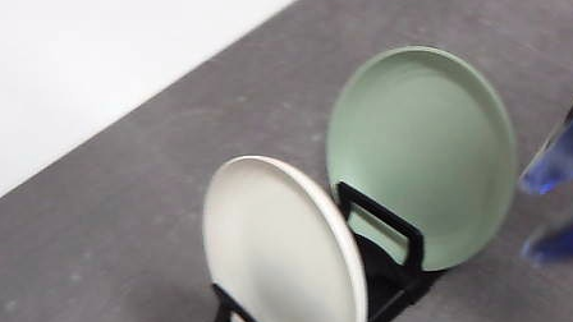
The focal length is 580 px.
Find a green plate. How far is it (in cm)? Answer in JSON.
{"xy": [420, 132], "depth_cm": 52.7}
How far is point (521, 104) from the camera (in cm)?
65.6
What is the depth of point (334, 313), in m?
0.447
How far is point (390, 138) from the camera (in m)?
0.547
